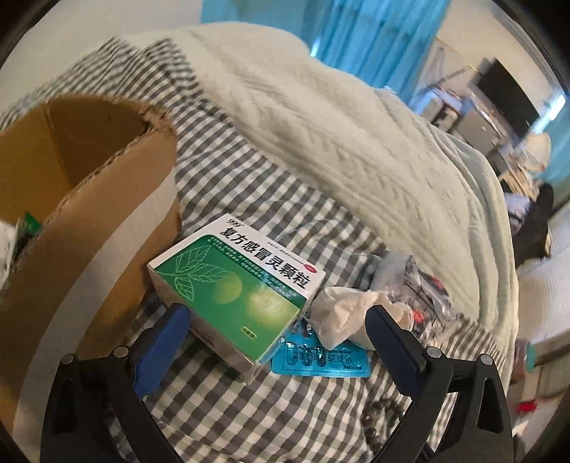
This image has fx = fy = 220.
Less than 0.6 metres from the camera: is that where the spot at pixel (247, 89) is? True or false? True
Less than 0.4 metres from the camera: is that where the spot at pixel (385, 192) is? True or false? True
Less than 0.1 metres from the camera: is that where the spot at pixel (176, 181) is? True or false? False
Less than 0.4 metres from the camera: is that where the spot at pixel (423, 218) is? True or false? True
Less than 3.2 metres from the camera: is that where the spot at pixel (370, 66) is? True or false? True
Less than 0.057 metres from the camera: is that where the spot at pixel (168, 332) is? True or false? False
